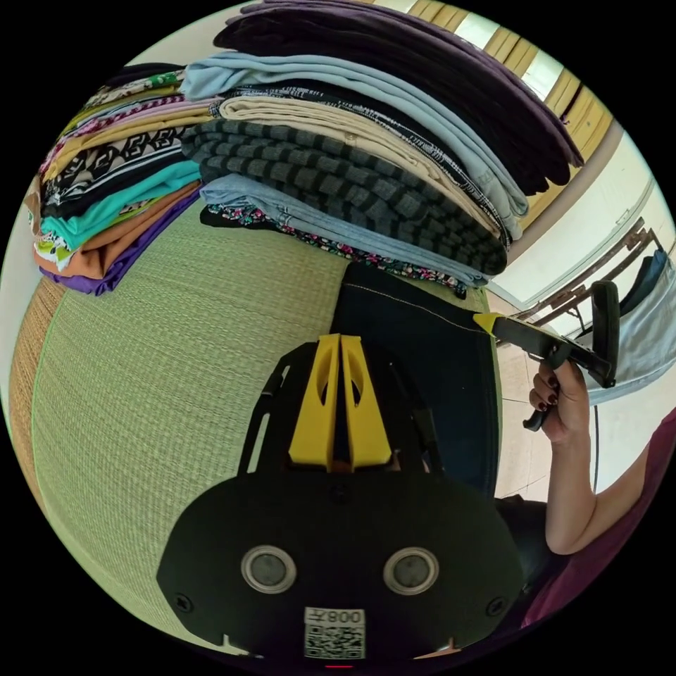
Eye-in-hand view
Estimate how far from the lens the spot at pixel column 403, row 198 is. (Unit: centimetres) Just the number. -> 19.6
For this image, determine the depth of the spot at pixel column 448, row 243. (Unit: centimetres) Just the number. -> 25.9
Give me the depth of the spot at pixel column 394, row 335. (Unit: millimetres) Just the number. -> 282
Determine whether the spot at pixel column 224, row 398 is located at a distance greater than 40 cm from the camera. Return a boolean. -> false
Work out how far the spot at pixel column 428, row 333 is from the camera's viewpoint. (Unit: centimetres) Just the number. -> 29.7
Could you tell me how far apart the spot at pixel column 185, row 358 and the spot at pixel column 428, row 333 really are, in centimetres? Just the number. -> 35.2
